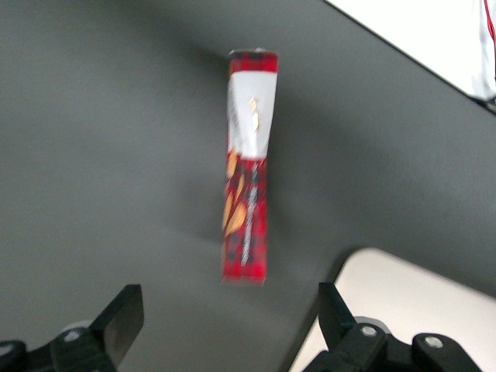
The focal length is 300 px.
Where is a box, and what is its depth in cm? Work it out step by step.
Pixel: (248, 167)
Opposite edges: (241, 280), (254, 50)
Size in pixels = sqrt((254 - 241)^2 + (280 - 50)^2) = 230 px
Actual size ≈ 21.4 cm
Depth = focal length * actual size / size in pixels = 300 * 21.4 / 230 = 27.9 cm
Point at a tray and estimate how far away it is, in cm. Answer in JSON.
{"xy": [410, 309], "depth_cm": 43.1}
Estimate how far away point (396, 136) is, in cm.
38.6
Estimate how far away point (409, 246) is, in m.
0.414
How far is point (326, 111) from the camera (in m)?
0.378
